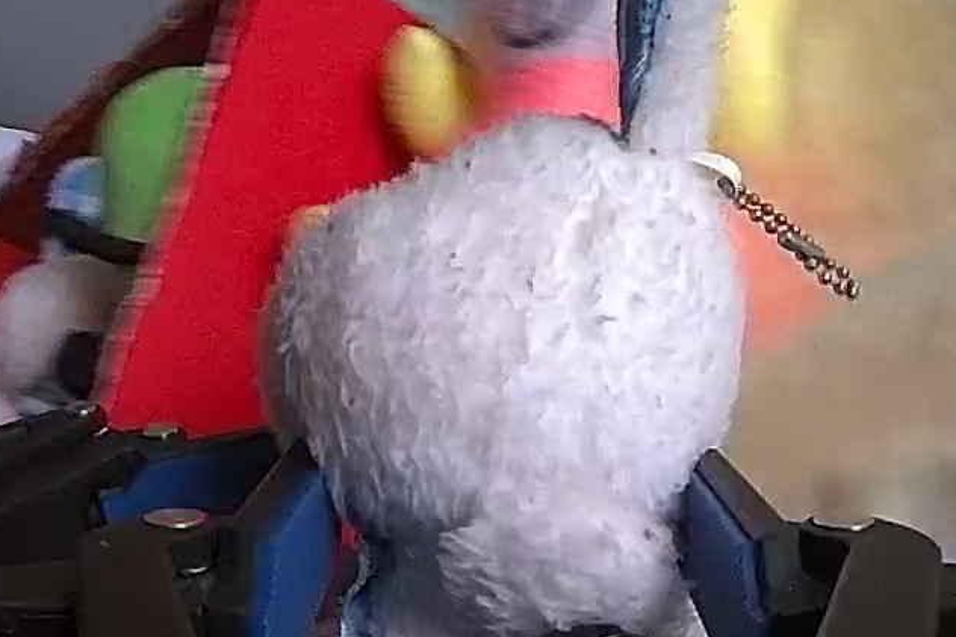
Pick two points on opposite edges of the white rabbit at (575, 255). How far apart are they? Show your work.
Physical size ~ 5.0 cm
Edges: (293, 243), (736, 262)
Apparent size = sqrt((736 - 293)**2 + (262 - 243)**2) = 443 px
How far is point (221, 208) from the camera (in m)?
0.30
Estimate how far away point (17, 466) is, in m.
0.18
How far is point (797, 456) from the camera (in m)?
0.26
